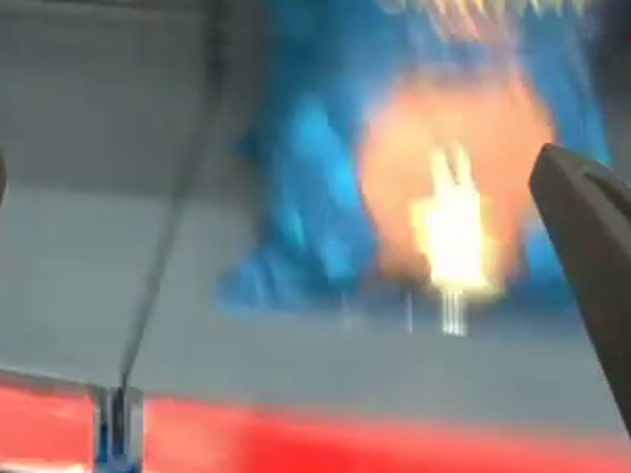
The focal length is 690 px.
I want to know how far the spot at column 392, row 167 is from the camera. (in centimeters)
33.6 centimetres.
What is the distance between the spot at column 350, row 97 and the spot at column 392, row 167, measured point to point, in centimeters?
3.9 centimetres.
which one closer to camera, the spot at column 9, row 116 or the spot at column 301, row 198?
The spot at column 301, row 198.
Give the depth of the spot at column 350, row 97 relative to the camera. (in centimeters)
33.4 centimetres.
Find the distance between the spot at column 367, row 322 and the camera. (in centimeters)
34.6 centimetres.
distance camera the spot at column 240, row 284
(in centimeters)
35.4 centimetres.
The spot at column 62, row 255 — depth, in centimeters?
36.5 centimetres.
